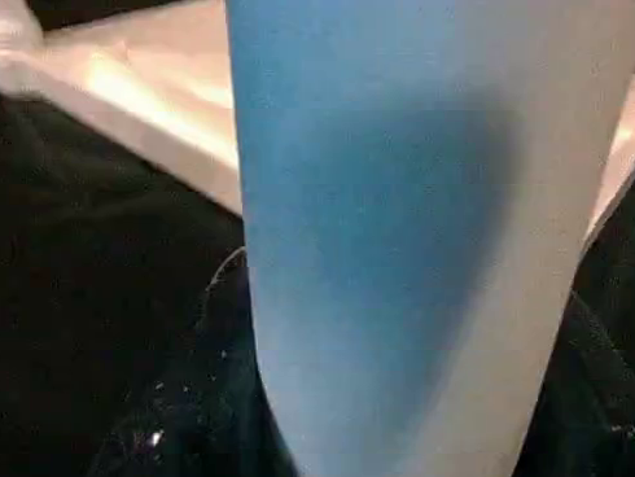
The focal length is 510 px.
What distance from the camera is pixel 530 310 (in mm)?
59

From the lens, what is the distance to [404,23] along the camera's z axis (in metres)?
0.04

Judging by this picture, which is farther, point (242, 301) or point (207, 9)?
point (207, 9)

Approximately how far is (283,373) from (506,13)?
0.05m

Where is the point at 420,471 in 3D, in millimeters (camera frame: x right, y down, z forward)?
(14, 32, 69)

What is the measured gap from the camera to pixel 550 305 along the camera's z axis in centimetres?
6.1

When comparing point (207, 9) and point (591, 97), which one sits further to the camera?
point (207, 9)

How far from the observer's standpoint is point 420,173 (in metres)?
0.05

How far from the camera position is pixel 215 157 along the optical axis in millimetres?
374

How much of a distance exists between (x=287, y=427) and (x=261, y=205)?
0.03 meters

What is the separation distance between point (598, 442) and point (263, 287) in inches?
1.81

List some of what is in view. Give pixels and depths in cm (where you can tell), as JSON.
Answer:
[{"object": "tabletop", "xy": [147, 69]}, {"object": "leg", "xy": [407, 198], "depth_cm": 5.1}]

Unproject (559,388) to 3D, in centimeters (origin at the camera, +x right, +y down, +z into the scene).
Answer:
(3.3, 2.1, 6.8)

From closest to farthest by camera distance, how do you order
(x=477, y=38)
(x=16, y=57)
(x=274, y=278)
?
1. (x=477, y=38)
2. (x=274, y=278)
3. (x=16, y=57)

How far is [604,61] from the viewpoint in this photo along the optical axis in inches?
1.81

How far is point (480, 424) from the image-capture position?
0.07 metres

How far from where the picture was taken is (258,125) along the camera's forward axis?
0.06 m

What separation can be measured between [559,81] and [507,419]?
0.05 meters
